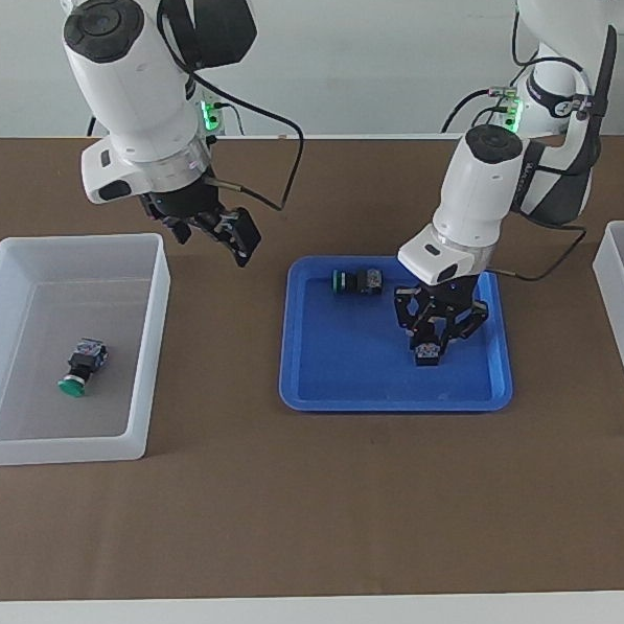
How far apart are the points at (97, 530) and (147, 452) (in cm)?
11.0
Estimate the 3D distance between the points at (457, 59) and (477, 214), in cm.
123.0
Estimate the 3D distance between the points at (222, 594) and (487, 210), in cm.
56.4
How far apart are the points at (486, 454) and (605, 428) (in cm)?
17.8
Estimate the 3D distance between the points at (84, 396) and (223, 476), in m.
0.238
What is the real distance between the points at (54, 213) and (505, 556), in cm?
90.4
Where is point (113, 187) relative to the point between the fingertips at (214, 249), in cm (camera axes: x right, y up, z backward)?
-5.8, 5.8, 18.3
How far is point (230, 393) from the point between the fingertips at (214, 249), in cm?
23.1
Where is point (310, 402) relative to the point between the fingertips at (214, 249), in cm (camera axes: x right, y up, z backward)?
11.7, -21.5, -7.7
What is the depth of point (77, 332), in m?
0.979
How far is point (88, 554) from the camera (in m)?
0.801
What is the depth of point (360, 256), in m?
1.051
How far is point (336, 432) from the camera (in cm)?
90.0
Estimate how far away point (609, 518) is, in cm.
83.9
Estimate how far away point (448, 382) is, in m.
0.947
